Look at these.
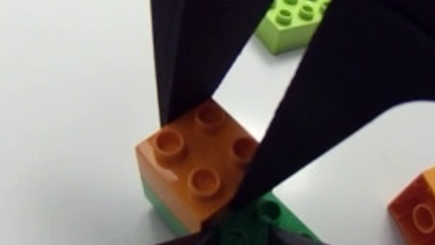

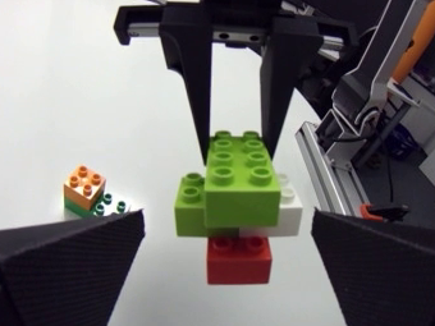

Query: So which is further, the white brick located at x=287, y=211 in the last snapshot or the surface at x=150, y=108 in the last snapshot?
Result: The surface at x=150, y=108 in the last snapshot
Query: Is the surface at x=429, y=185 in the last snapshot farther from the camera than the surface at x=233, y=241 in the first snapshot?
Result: Yes
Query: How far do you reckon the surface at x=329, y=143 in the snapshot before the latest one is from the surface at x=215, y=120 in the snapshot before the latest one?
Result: 5.2 cm
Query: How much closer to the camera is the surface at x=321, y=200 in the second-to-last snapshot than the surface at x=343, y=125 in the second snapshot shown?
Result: 29.5 cm
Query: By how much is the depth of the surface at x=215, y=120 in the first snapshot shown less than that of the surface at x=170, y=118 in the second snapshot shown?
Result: 32.6 cm
